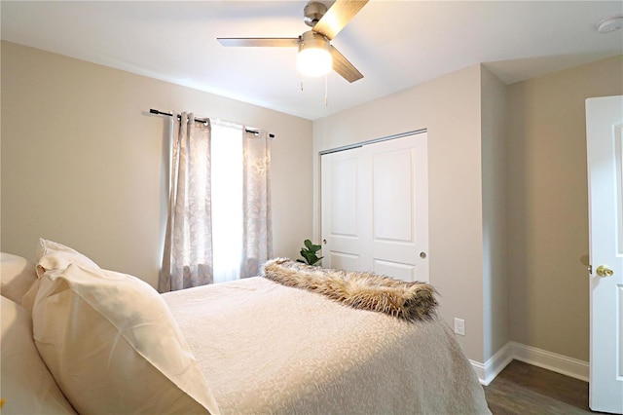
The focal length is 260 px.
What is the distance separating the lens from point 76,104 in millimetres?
2137

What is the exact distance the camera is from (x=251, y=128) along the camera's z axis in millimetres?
3096

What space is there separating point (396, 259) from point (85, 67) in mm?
3344

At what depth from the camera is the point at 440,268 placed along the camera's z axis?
2451 mm

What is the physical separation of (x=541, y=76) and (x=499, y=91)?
351 mm

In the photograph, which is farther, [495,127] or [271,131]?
[271,131]

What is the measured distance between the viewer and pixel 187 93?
2.66 meters

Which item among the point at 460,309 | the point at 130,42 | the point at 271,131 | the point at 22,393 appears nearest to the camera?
the point at 22,393

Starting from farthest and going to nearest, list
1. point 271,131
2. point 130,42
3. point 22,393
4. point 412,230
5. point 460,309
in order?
point 271,131, point 412,230, point 460,309, point 130,42, point 22,393

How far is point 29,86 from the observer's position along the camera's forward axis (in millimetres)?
1971

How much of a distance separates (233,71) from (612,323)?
137 inches

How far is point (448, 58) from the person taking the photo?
2.19 meters

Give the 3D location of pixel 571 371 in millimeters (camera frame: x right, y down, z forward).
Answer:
(2201, 1386, 2229)

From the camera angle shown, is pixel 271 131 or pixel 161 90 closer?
pixel 161 90

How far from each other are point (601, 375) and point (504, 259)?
99 cm

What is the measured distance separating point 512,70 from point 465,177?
1066 mm

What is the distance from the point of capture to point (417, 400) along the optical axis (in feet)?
3.68

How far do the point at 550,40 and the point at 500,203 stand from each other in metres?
1.31

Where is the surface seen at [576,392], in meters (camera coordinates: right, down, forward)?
(2.02, 1.41, 2.01)

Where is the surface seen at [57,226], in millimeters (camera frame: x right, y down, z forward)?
(-1974, 148, 2053)

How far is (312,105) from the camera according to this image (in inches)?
126

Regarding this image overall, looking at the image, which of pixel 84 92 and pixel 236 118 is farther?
pixel 236 118

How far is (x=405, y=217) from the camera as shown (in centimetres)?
278
